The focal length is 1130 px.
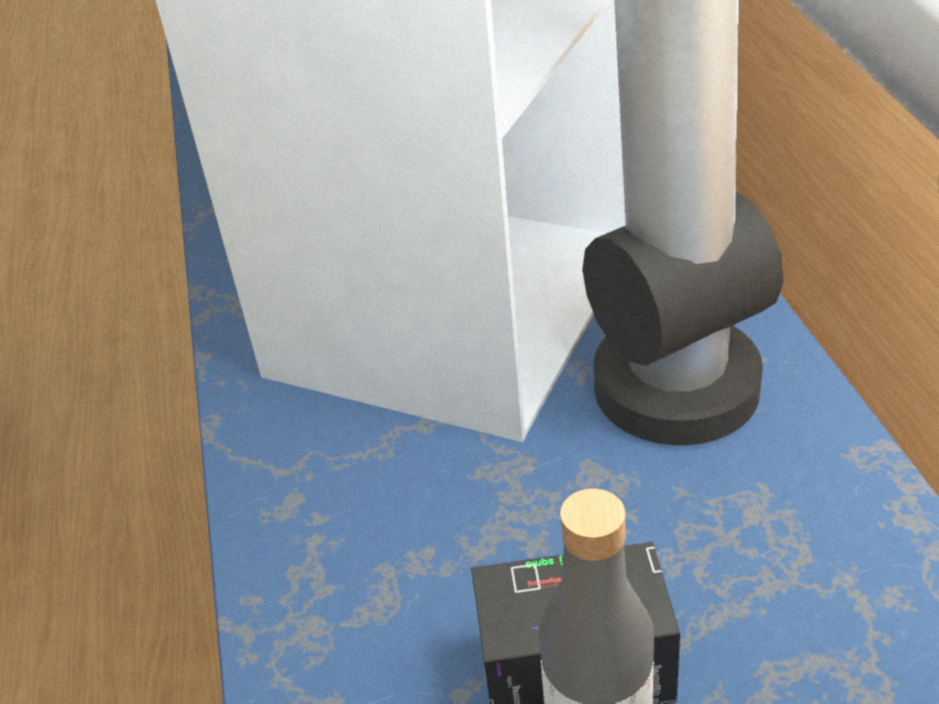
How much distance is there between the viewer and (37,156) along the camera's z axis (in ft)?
10.803

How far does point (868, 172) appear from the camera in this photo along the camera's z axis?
122.0 cm

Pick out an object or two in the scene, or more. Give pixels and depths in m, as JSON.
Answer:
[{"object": "bottle", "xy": [595, 613], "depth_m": 0.555}]

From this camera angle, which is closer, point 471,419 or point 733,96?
point 733,96

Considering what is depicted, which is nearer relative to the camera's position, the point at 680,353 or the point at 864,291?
the point at 680,353

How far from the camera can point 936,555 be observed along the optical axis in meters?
0.778

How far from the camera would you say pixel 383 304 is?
2.835 feet

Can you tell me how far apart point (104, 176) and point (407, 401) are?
250.3 cm

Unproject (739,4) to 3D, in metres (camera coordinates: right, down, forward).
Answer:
(0.346, -0.446, 1.443)

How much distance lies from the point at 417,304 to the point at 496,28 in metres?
0.214

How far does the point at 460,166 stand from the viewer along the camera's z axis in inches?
29.45

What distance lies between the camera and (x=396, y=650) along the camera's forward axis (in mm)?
758

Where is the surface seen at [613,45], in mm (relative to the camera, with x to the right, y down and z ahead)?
(123, -263, 968)

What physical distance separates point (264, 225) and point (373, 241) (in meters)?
0.096

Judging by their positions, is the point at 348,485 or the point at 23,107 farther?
the point at 23,107

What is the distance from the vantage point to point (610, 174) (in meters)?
1.053

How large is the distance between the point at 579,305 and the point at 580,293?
0.69 inches

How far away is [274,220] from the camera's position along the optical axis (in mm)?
855
